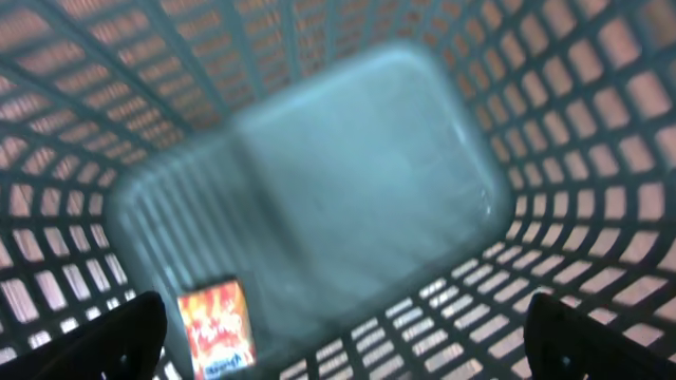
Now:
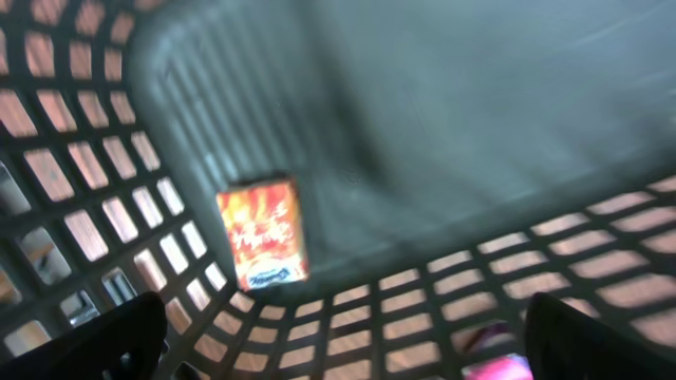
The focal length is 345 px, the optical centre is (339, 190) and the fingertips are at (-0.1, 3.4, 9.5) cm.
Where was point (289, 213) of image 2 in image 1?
[239, 306]
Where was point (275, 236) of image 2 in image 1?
[227, 327]
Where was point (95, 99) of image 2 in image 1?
[81, 231]
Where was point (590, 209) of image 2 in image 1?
[450, 273]
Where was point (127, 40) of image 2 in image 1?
[109, 186]
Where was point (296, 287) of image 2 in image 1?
[245, 375]
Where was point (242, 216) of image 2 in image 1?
[199, 314]
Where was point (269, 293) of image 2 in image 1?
out of view
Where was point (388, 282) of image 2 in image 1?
[320, 351]
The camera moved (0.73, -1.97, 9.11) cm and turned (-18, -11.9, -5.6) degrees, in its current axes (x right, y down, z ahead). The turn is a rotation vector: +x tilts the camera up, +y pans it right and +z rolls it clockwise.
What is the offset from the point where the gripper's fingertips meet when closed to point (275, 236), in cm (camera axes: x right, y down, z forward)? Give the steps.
Same point in image 1: (227, 327)
Lens distortion: small
With the camera's turn undone = (227, 327) rotated by (18, 11.9, 5.6) degrees = (301, 202)
Disparity in y = 202 - 236 = -34 px
Pixels from centre = 202 - 190 = 12 px
Depth = (focal length * move down - pixels from centre * move ahead) / disparity = (345 * (-1.97) - 12 * 9.11) / (-34) = (-679.65 - 109.32) / (-34) = -788.97 / (-34) = 23.2 cm
Right of the camera = (x - centre x) * depth / focal length = (275 - 339) * 23.2 / 345 = -4.3 cm
Down from the camera = (y - centre y) * depth / focal length = (236 - 190) * 23.2 / 345 = 3.1 cm
Offset = (right, down, depth) - fingertips = (-4.3, 3.1, 23.2) - (-0.1, 3.4, 9.5) = (-4.2, -0.3, 13.7) cm
Between the fingers? no
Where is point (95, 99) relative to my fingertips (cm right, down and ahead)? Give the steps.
Same point in image 1: (81, 231)
Lens distortion: small
With the camera's turn undone = (81, 231) rotated by (18, 11.9, 5.6) degrees = (178, 103)
Disparity in x = 178 - 95 = 83 px
Pixels from centre = 178 - 339 = -161 px
Depth = (focal length * move right - pixels from centre * move ahead) / disparity = (345 * 0.73 - (-161) * 9.11) / 83 = (251.85 - (-1466.71)) / 83 = 1718.56 / 83 = 20.7 cm
Right of the camera ~ -14.8 cm
Down from the camera ~ -5.6 cm
Offset = (right, down, depth) - fingertips = (-14.8, -5.6, 20.7) - (-0.1, 3.4, 9.5) = (-14.7, -9.0, 11.2) cm
Between the fingers? no
